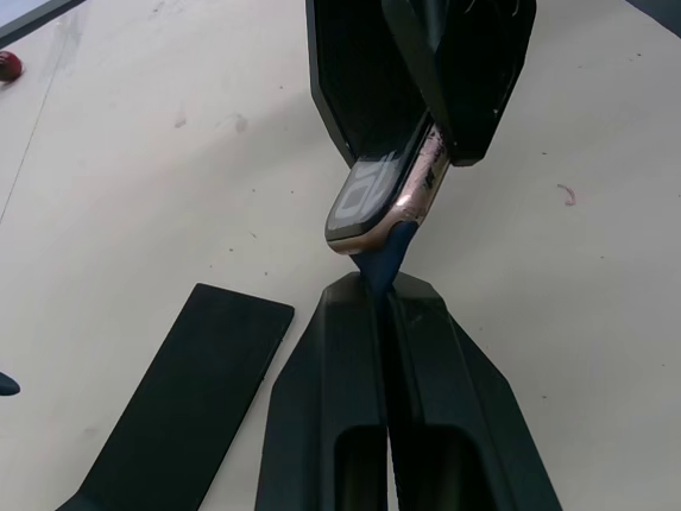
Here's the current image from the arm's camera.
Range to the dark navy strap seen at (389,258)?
8.6 centimetres
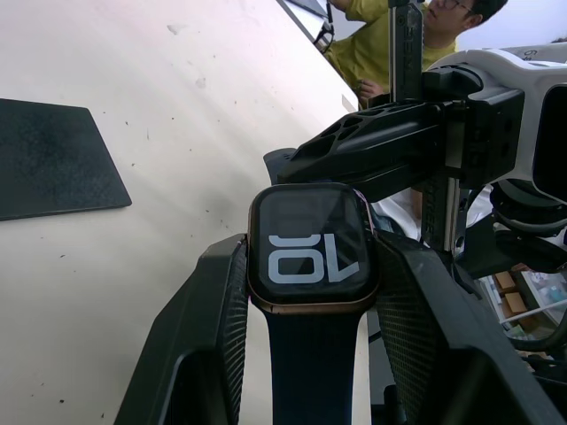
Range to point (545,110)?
12.4 centimetres
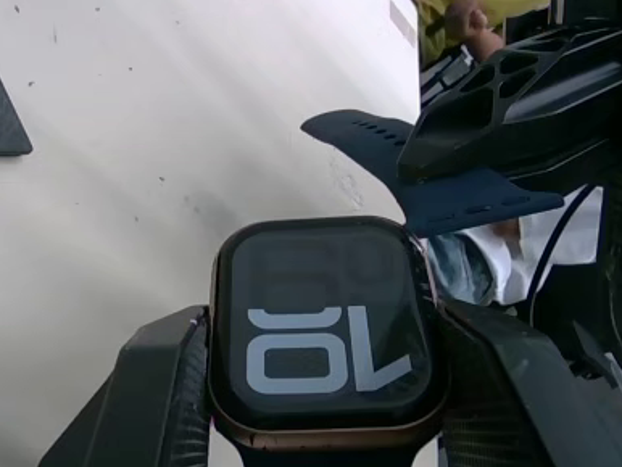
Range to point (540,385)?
6.9 centimetres
